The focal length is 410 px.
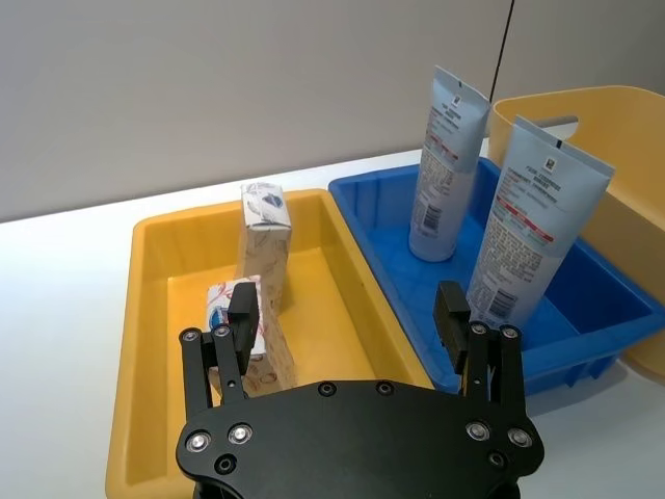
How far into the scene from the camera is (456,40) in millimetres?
506

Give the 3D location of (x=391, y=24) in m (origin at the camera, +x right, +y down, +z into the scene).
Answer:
(0.068, -0.258, 0.464)

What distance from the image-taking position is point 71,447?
296mm

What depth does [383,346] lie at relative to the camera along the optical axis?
0.953ft

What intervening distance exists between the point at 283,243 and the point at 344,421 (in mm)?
222

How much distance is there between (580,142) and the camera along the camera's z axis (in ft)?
1.652

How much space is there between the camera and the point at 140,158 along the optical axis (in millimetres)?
484

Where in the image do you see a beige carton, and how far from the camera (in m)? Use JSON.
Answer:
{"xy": [262, 242], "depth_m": 0.314}

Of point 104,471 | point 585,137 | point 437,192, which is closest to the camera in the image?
point 104,471

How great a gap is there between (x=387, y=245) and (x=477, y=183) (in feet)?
0.417

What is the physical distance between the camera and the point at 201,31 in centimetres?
40.7

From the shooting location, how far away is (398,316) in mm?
287

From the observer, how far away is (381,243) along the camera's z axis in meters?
0.454

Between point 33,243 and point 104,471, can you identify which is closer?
point 104,471

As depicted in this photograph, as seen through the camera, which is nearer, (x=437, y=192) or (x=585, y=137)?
(x=437, y=192)

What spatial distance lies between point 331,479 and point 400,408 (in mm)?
28

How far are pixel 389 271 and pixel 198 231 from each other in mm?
194

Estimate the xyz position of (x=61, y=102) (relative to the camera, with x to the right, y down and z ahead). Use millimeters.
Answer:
(-276, -151, 413)
